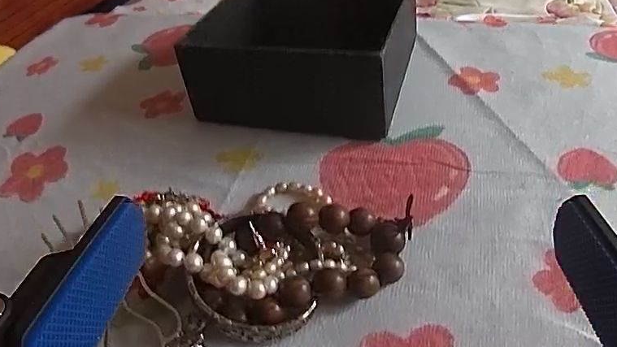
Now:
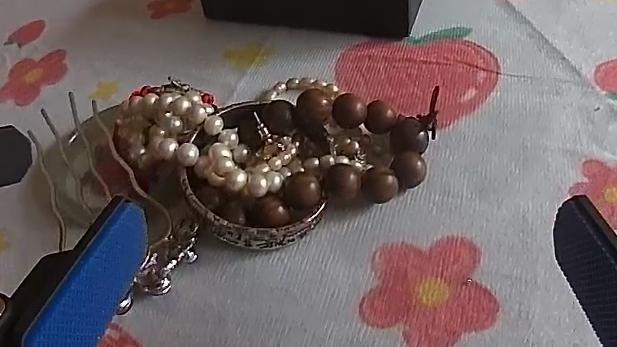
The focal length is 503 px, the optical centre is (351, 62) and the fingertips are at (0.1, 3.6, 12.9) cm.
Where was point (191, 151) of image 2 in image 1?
[196, 260]
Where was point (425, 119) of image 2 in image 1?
[402, 223]
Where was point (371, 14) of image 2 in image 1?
[350, 118]
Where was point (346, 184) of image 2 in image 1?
[334, 285]
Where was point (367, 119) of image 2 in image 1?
[349, 223]
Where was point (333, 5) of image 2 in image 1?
[316, 112]
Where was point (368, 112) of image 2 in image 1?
[351, 218]
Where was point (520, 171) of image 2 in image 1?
[489, 263]
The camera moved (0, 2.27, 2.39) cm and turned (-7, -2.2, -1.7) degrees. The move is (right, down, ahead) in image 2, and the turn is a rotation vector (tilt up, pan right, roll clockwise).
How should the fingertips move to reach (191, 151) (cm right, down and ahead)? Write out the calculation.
Match in image 1: (196, 260)
Lens distortion: too large to triangulate
Estimated depth ≈ 16.8 cm
Right of the camera ≈ -5.6 cm
Down from the camera ≈ 3.1 cm
From the fingertips = (right, down, depth) - fingertips = (-5.6, 3.1, 16.8) - (0.1, 3.6, 12.9) = (-5.7, -0.5, 3.9) cm
Would the fingertips close on that exact spot? no
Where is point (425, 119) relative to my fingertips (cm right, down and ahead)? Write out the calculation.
Match in image 1: (402, 223)
Lens distortion: too large to triangulate
Estimated depth ≈ 19.9 cm
Right of the camera = (x - centre x) · depth / focal length = (425 - 351) · 19.9 / 503 = 2.9 cm
Down from the camera = (y - centre y) · depth / focal length = (119 - 62) · 19.9 / 503 = 2.3 cm
From the fingertips = (right, down, depth) - fingertips = (2.9, 2.3, 19.9) - (0.1, 3.6, 12.9) = (2.8, -1.3, 7.0) cm
Would the fingertips close on that exact spot? no
